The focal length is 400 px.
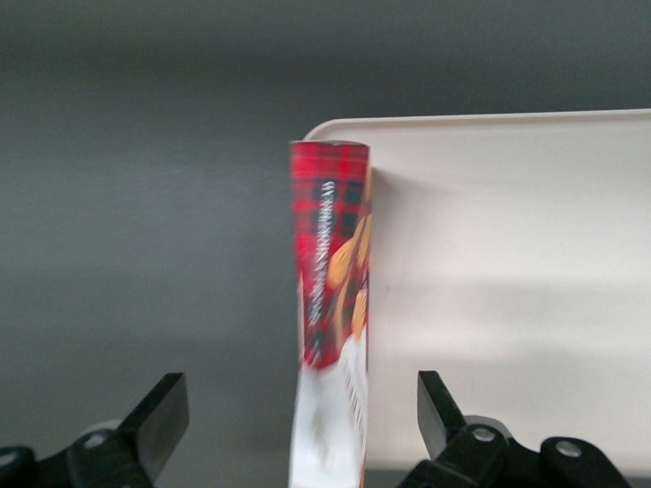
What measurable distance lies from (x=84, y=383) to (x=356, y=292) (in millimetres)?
259

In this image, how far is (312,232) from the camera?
0.203m

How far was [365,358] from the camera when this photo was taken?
280 millimetres

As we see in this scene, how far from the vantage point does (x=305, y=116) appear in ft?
0.997

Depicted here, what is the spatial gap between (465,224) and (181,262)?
0.225 metres

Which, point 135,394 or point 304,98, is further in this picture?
point 135,394

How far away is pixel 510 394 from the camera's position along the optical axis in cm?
29.9

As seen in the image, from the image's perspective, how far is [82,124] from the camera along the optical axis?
319mm

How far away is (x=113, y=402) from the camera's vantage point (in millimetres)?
331

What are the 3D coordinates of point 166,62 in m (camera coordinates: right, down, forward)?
(-0.129, -0.148, 0.311)

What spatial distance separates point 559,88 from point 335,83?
16.5 centimetres

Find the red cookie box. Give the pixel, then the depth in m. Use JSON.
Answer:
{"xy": [330, 304], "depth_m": 0.208}

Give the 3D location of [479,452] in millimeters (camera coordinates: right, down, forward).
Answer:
(37, 50, 96)

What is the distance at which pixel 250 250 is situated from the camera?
1.028ft

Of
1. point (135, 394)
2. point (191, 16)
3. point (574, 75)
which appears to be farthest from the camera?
point (135, 394)

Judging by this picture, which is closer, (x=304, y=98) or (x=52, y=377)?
(x=304, y=98)

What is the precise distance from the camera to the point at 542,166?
289mm

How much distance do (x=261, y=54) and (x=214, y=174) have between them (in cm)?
10.0
